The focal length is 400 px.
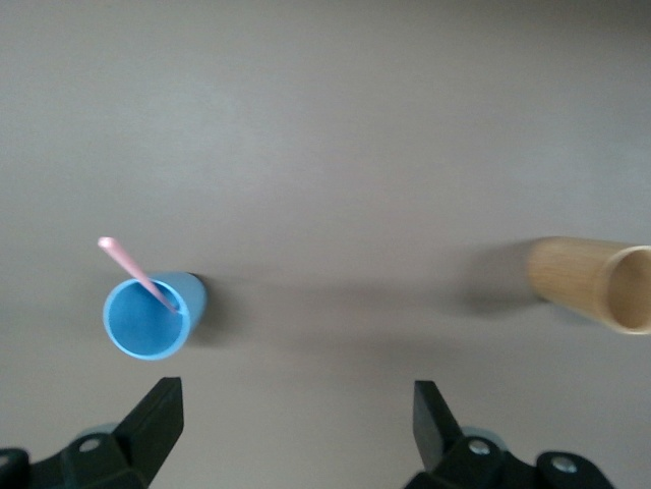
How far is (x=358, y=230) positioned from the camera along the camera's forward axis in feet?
1.544

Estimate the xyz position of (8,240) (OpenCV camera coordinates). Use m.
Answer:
(-0.378, -0.006, 0.461)

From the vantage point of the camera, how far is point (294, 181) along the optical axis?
462 mm

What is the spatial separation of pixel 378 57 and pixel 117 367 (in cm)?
48.5

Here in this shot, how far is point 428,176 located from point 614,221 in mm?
239

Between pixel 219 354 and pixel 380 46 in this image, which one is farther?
pixel 219 354

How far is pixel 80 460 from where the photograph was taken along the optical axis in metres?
0.098

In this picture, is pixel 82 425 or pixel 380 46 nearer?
pixel 380 46

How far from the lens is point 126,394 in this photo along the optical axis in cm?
48.6

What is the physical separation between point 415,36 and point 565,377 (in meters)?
0.458

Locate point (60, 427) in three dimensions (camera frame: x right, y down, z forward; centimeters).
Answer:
(-33.5, 22.7, 48.8)

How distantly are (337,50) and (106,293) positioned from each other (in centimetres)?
39.5

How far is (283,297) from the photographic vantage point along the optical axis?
18.78 inches

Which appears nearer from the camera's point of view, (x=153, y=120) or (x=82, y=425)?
(x=153, y=120)

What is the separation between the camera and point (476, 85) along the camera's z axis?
1.494ft

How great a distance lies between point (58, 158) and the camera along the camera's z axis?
0.452 m

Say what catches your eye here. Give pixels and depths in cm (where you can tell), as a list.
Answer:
- orange-brown cup (595, 283): 36.3 cm
- chopstick (138, 270)

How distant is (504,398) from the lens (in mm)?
499
